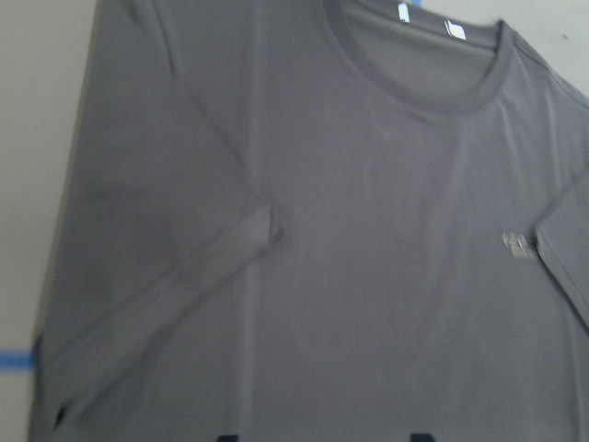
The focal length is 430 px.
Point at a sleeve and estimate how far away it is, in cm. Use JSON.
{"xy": [164, 216], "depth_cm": 25.6}
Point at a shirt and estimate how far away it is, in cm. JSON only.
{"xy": [324, 241], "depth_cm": 29.2}
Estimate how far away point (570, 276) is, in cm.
37.3
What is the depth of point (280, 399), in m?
0.261
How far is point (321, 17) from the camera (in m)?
0.326
